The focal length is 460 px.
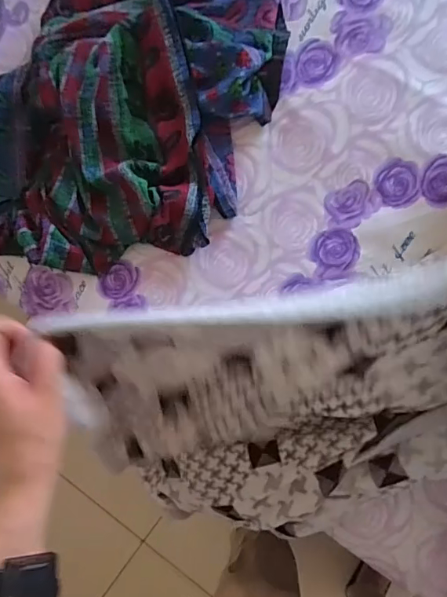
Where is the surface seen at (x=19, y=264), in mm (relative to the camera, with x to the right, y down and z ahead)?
(-343, -56, 772)

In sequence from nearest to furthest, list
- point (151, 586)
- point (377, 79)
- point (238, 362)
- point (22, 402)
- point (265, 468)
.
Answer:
point (22, 402) → point (238, 362) → point (265, 468) → point (377, 79) → point (151, 586)

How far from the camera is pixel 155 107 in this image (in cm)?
70.5

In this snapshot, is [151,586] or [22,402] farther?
[151,586]

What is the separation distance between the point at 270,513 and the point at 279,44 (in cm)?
68.6

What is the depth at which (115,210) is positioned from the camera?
0.717 metres

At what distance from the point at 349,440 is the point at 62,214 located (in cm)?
53.0

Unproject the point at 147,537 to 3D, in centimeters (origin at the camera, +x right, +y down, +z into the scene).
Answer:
(-20.8, 65.4, 122.2)

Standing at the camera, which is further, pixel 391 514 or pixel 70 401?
pixel 391 514

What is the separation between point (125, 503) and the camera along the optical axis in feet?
4.059

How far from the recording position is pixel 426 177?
0.682 m

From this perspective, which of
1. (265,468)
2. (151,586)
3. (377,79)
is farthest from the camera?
(151,586)

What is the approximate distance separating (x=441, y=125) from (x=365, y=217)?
0.162 m

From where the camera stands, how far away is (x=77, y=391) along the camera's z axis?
0.372 m

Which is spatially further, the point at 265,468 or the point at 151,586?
the point at 151,586

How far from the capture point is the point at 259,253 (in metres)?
0.718

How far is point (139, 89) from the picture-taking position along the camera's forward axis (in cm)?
70.8

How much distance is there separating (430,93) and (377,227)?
7.88 inches

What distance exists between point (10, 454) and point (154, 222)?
17.07 inches

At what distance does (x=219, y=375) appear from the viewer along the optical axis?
57.0 centimetres

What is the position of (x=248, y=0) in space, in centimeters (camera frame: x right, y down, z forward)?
(3.6, -43.5, 70.9)

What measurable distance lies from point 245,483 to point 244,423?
0.125 metres

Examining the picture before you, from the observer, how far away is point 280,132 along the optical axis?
717 mm
